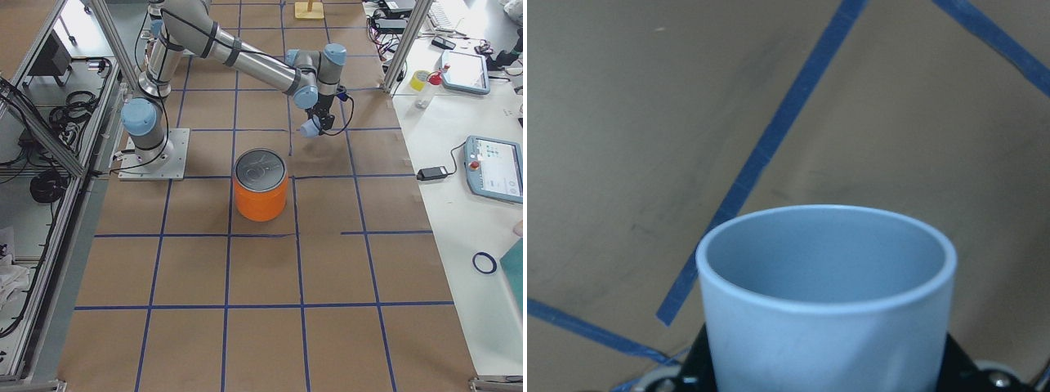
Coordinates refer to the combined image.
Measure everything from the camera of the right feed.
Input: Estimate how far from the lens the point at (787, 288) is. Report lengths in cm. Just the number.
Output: 16.1
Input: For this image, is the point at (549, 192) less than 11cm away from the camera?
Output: No
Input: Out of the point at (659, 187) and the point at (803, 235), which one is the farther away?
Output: point at (659, 187)
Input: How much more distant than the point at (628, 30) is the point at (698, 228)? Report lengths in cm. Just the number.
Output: 3.0
